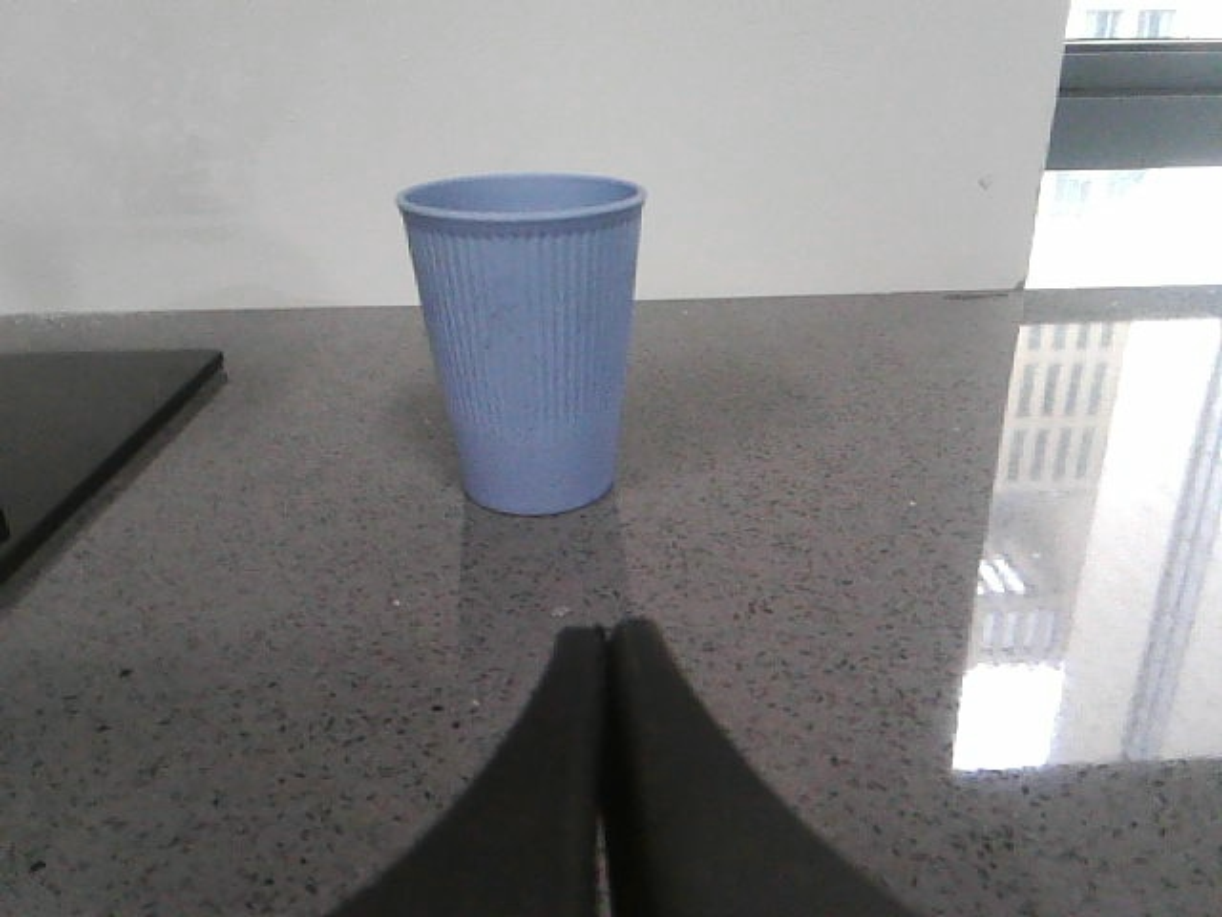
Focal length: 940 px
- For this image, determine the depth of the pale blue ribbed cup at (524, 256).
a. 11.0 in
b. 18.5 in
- a
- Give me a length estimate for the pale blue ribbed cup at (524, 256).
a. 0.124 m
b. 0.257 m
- a
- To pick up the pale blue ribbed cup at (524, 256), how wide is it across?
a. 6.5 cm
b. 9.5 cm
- a
